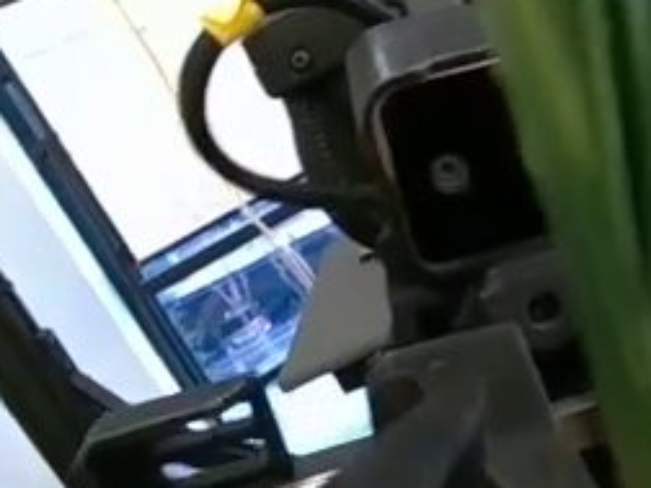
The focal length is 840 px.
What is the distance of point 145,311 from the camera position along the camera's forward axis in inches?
130.29

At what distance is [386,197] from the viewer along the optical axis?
175 millimetres

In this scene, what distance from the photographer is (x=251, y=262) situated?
333.4 centimetres

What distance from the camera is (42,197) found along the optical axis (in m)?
3.46

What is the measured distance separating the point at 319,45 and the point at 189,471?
0.358ft

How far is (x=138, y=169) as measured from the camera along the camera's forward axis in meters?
3.10

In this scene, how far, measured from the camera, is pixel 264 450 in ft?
0.60

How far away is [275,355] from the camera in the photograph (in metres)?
3.40

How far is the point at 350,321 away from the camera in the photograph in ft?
3.73

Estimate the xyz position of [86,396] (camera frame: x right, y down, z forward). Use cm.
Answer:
(-15.6, 10.3, 61.3)

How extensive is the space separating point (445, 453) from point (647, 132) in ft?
0.12

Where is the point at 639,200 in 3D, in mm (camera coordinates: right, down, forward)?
(26, -4, 66)

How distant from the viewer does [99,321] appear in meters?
3.54

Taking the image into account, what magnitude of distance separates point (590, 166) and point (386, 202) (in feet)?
0.37

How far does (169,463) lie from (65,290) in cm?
345.3

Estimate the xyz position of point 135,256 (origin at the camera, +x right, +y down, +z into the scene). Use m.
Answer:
(-0.637, 0.047, 3.144)

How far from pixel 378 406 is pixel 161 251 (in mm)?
3057
